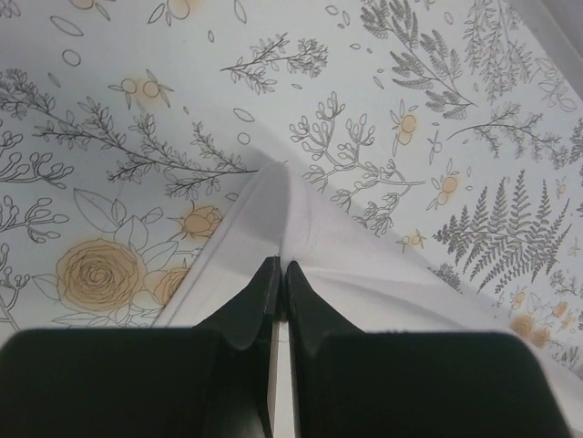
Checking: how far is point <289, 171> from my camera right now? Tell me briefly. Roughly 194 mm from the viewpoint.
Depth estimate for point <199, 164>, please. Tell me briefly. I'd estimate 175 mm.
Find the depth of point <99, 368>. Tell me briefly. Around 31 mm.
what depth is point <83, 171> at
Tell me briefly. Depth: 158 mm.
